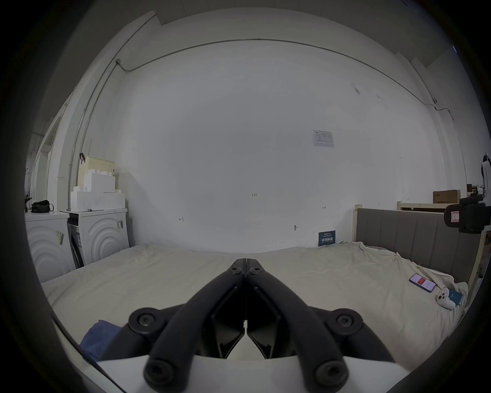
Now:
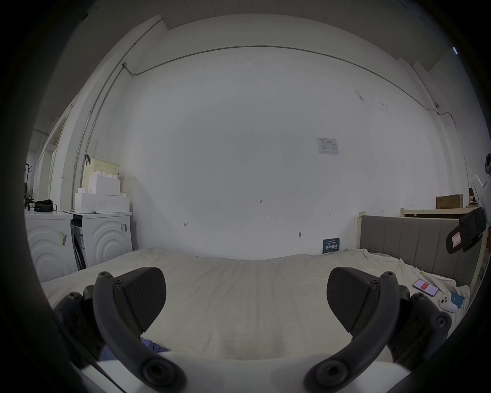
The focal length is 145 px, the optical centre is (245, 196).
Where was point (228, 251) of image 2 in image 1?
[223, 244]
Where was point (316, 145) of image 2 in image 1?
[311, 138]
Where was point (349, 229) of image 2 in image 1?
[345, 222]
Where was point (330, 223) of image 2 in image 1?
[325, 216]
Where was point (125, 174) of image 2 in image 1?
[120, 171]
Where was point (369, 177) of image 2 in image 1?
[365, 169]
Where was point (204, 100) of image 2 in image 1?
[197, 94]
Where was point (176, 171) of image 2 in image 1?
[170, 166]
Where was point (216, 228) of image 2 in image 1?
[211, 222]
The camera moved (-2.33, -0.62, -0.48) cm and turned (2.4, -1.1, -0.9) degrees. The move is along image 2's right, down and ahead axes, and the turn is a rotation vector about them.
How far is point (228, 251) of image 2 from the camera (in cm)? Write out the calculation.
Same point in image 1: (223, 244)
Lens distortion: small
Corrected for the turn = (223, 244) rotated by (-2.4, 1.1, 0.9) degrees = (225, 250)
Parallax in x = 225 − 228 = -3 px, too small to triangulate
Depth ≈ 116.1 cm
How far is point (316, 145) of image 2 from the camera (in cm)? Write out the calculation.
Same point in image 1: (311, 138)
Lens distortion: too large to triangulate
Depth ≈ 118.6 cm
